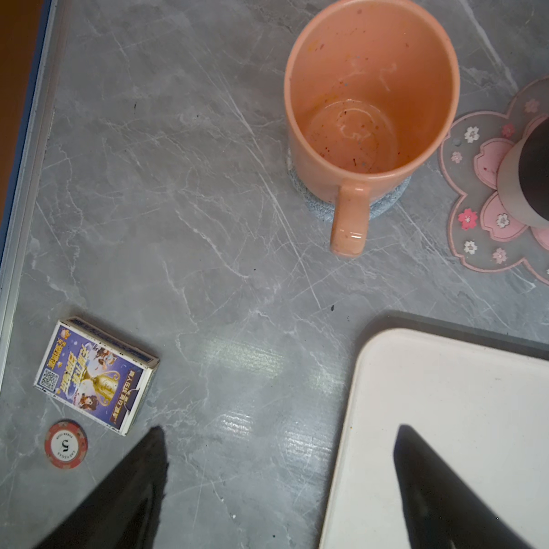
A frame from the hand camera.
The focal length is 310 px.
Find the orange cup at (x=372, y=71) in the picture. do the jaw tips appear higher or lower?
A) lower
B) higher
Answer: A)
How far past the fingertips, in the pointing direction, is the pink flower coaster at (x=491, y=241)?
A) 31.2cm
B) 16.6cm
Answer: B)
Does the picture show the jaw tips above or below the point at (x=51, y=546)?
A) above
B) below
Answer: A)
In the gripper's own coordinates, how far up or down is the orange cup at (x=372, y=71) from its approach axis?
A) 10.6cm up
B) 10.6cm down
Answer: A)
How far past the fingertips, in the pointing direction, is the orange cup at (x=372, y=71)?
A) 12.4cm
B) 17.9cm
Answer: B)
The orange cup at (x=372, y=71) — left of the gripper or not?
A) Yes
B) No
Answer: B)
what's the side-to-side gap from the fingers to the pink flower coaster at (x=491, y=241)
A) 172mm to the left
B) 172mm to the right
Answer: B)
